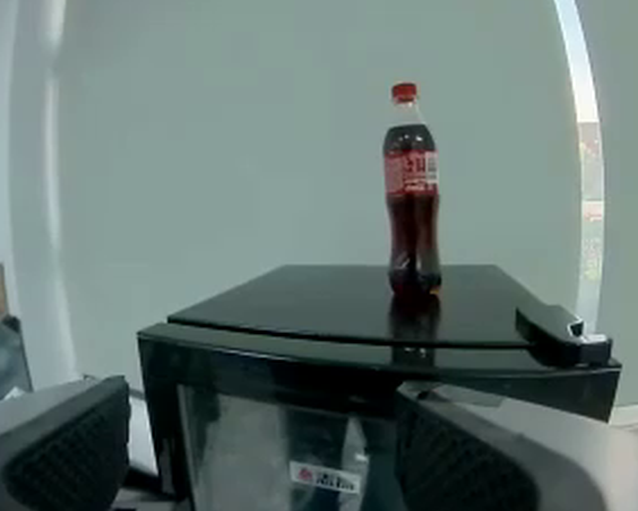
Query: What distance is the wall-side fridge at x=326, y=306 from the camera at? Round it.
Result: 0.36 m
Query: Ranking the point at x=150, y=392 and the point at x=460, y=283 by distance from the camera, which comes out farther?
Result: The point at x=460, y=283
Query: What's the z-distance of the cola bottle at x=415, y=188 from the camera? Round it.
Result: 0.34 m
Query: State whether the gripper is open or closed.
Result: Open
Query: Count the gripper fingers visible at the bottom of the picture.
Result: Two
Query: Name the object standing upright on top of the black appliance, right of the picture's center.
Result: A bottle of cola
